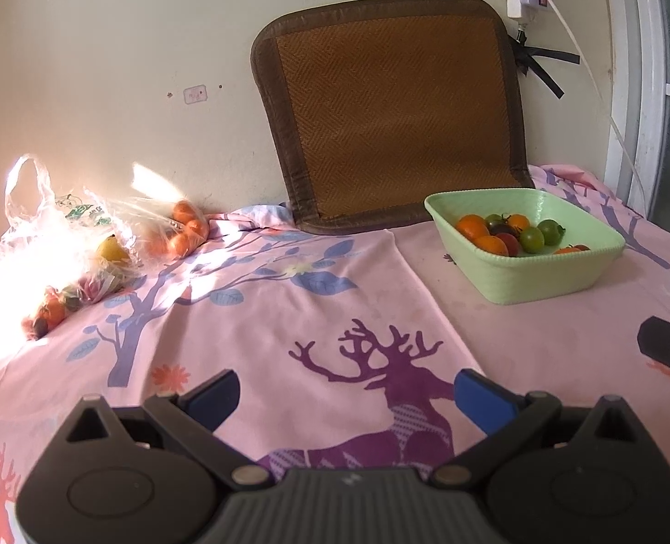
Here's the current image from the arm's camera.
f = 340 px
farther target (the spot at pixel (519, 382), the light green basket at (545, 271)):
the light green basket at (545, 271)
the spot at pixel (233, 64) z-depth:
39.9 centimeters
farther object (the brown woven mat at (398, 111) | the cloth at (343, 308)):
the brown woven mat
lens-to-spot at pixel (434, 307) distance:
26.8 centimeters
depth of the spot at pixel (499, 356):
21.6 centimeters
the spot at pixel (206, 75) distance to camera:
40.1 centimeters
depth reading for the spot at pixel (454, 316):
25.9 centimeters
